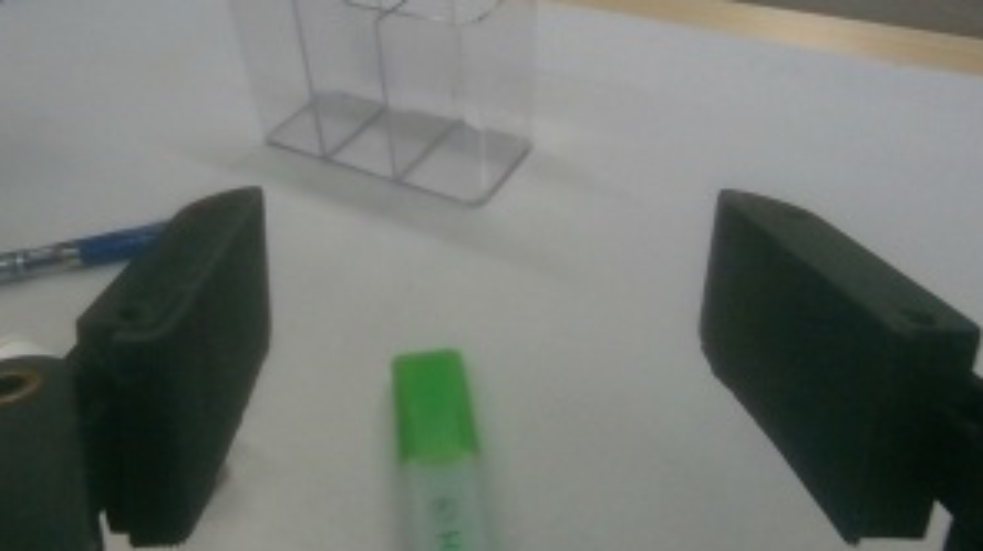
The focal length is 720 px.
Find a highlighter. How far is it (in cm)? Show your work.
Pixel: (436, 469)
Edges: (399, 473), (478, 465)
Apparent span = sqrt((478 - 399)^2 + (473 - 465)^2) = 79 px
True span: about 2.2 cm
Distance from the camera = focal length * true span / apparent span = 720 * 2.2 / 79 = 20.1 cm
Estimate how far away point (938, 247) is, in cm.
27.5
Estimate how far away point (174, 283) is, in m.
0.074
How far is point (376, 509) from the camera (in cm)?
20.7
